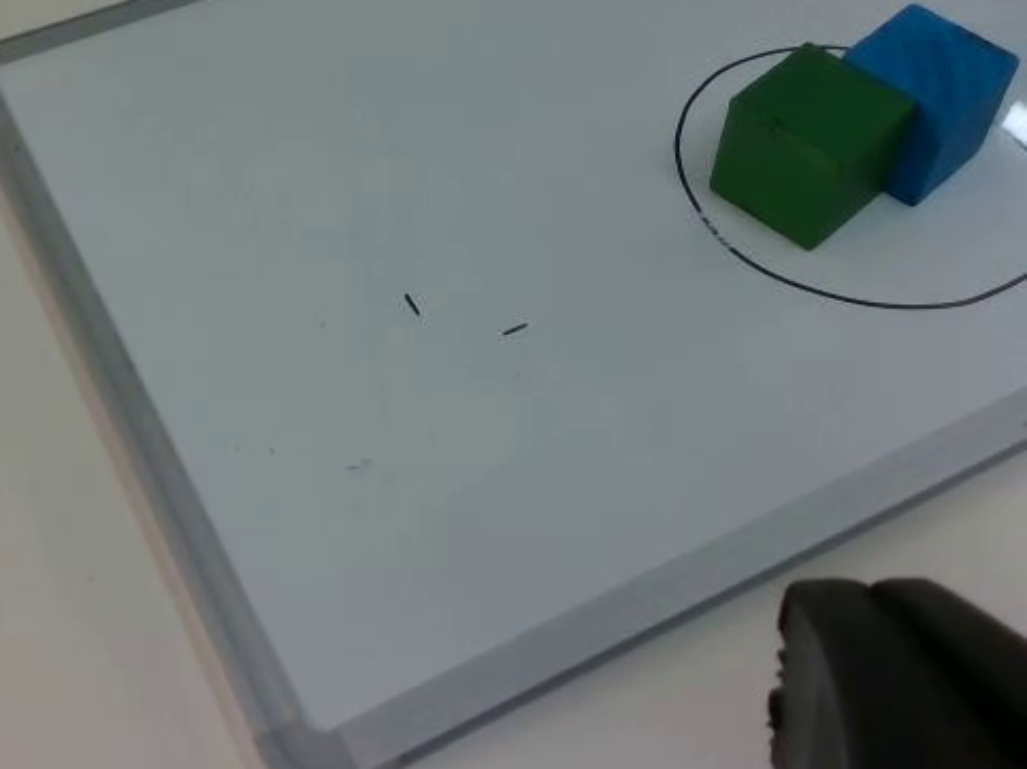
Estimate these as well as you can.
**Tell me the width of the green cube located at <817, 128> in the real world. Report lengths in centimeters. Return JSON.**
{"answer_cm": 7.1}

